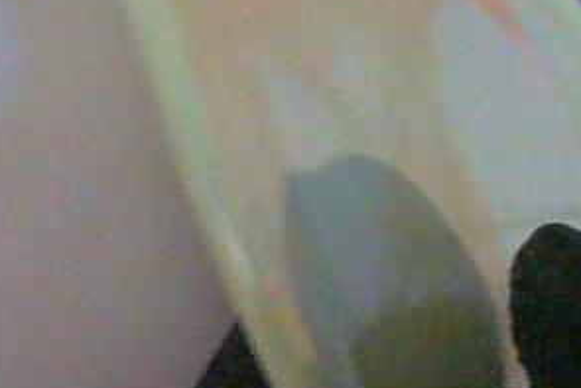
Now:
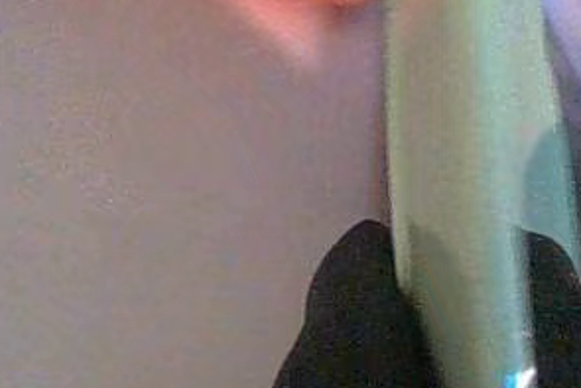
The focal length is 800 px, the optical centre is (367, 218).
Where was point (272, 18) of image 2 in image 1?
out of view
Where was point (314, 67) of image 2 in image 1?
hidden
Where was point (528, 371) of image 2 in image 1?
moved
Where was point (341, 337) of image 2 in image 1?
on the gripper
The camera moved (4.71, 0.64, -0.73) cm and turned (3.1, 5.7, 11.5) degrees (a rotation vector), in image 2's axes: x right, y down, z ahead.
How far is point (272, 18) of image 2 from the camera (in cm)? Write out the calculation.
Match in image 1: out of view, so can't triangulate
Estimated depth: about 27.7 cm
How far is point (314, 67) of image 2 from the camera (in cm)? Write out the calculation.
Match in image 1: hidden, so can't triangulate
Estimated depth: about 28.1 cm
